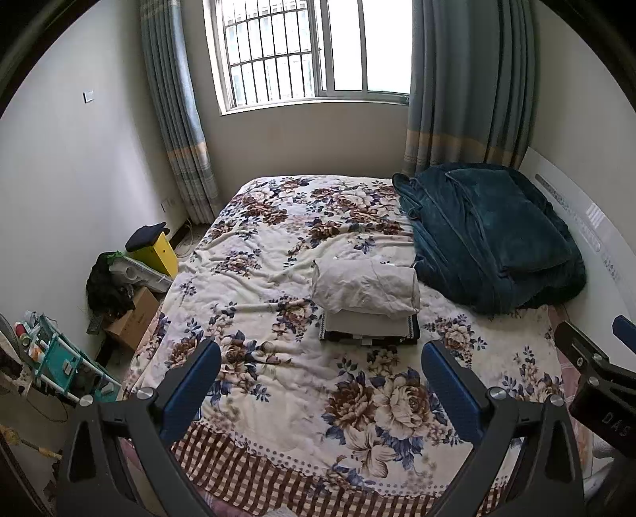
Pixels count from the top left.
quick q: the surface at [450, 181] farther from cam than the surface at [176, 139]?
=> Nope.
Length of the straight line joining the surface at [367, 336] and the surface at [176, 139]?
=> Just about 6.5 feet.
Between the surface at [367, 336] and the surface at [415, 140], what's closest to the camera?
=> The surface at [367, 336], by the look of it.
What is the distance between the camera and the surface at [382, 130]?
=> I'd estimate 4.7 feet.
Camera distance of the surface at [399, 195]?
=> Estimated at 4.1 feet.
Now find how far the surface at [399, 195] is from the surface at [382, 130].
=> Straight line: 1.9 feet.
